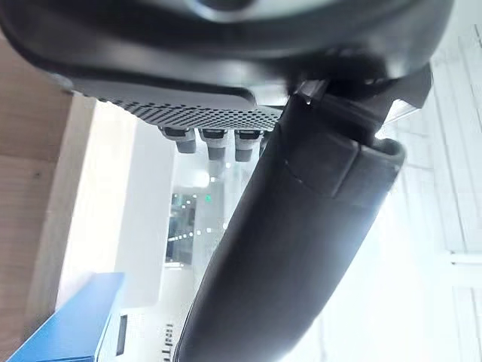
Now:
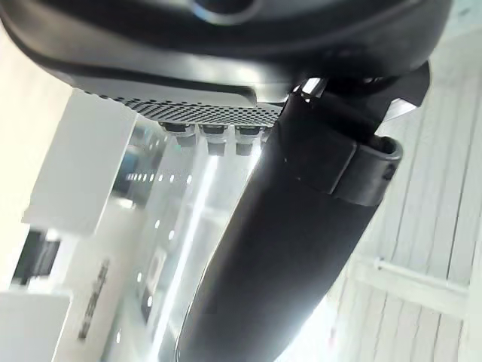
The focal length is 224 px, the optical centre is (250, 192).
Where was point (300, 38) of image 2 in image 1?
on the gripper
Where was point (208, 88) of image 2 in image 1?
on the gripper
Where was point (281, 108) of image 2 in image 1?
on the gripper
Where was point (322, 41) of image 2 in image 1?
on the gripper
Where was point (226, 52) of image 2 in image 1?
on the gripper
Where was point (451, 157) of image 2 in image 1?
out of view
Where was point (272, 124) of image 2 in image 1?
on the gripper
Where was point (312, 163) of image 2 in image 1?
on the gripper
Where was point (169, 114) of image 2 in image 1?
on the gripper
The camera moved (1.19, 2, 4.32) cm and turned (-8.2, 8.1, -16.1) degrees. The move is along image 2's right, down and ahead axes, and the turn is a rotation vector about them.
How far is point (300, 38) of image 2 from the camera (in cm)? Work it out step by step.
In image 1: it moves with the camera, so can't triangulate
Estimated depth ≈ 3.9 cm
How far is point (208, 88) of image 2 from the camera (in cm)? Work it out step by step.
In image 1: it moves with the camera, so can't triangulate
Estimated depth ≈ 5.5 cm
